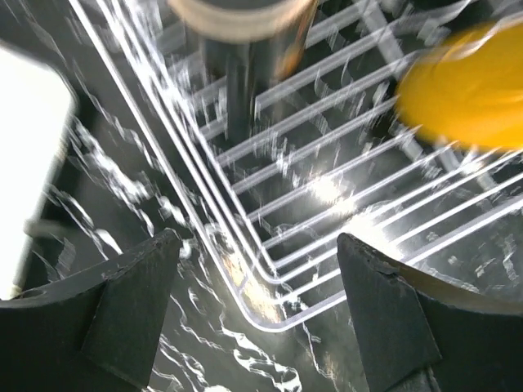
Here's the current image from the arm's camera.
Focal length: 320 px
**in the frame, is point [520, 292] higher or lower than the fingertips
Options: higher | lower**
lower

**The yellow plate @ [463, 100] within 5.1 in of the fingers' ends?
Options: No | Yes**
No

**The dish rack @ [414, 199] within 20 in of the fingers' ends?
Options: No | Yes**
Yes

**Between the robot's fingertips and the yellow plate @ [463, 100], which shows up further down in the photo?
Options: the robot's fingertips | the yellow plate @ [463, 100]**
the robot's fingertips

